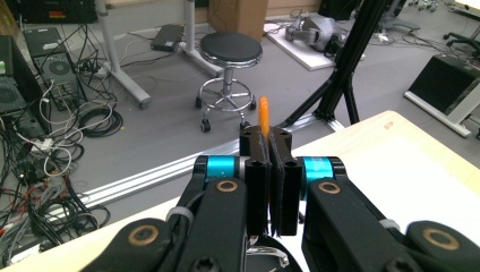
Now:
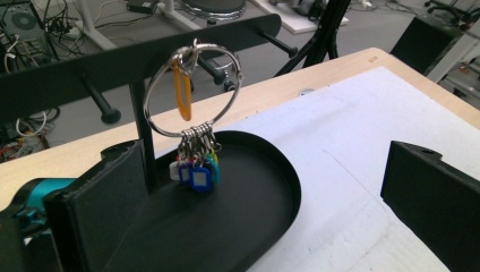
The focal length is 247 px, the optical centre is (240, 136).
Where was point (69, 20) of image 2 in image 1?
[98, 61]
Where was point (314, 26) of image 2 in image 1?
[329, 63]
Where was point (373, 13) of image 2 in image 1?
[389, 47]
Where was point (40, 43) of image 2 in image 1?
[71, 86]
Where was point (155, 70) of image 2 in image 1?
moved
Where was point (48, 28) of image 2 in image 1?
[79, 69]
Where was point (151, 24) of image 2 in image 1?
[172, 62]
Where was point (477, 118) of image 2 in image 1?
out of view
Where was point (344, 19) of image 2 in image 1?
[360, 55]
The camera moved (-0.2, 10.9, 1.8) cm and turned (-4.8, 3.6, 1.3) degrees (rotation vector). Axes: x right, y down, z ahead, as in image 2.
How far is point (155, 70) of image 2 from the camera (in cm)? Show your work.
In image 1: it moved, so can't triangulate
Estimated depth ≈ 16.3 cm
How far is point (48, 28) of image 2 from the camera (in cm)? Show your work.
In image 1: (79, 69)
Lens distortion: small
Corrected for the turn = (79, 69) rotated by (4.8, -3.6, -1.3) degrees = (49, 47)
Parallax in y = 47 − 28 = 19 px
Pixels from centre = 47 − 136 = -89 px
Depth = (focal length × move down − pixels from centre × move ahead) / parallax = (247 × 10.9 − (-89) × 1.8) / 19 = (2692.3 − (-160.2)) / 19 = 2852.5 / 19 = 150.1 cm
